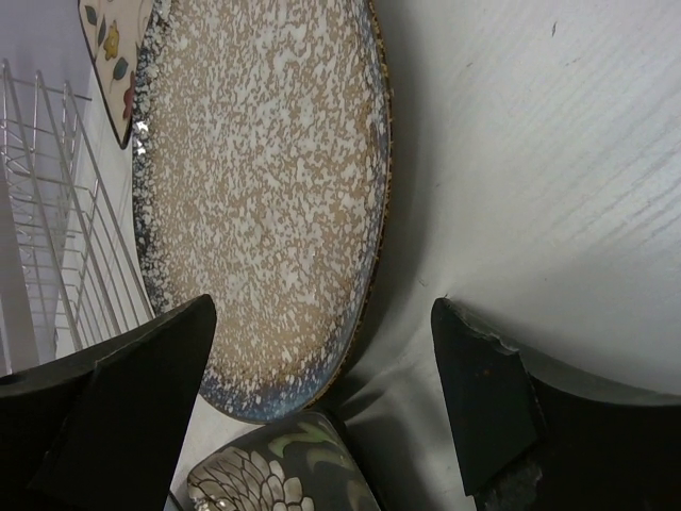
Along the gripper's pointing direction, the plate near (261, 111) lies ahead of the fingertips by 11.2 centimeters.
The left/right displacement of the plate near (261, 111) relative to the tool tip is 3.5 centimeters to the left.
